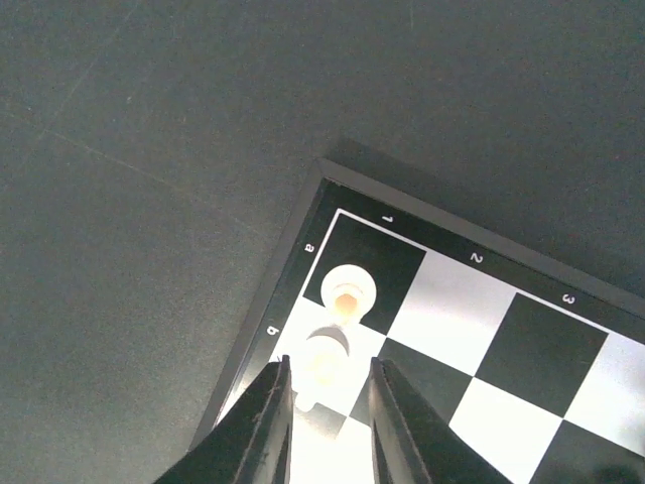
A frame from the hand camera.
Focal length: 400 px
1. What's the z-distance of the spot at (315, 386) from the camera?
(a) 7.0 centimetres
(b) 13.4 centimetres
(b) 13.4 centimetres
2. What's the z-distance of the spot at (510, 132) from the camera?
(a) 2.2 centimetres
(b) 4.1 centimetres
(c) 7.6 centimetres
(d) 13.9 centimetres
(d) 13.9 centimetres
3. What's the z-distance of the spot at (544, 323) from the camera?
(a) 12.6 centimetres
(b) 8.1 centimetres
(a) 12.6 centimetres
4. What's the z-distance of the spot at (184, 284) from the camera?
(a) 15.8 centimetres
(b) 9.7 centimetres
(a) 15.8 centimetres
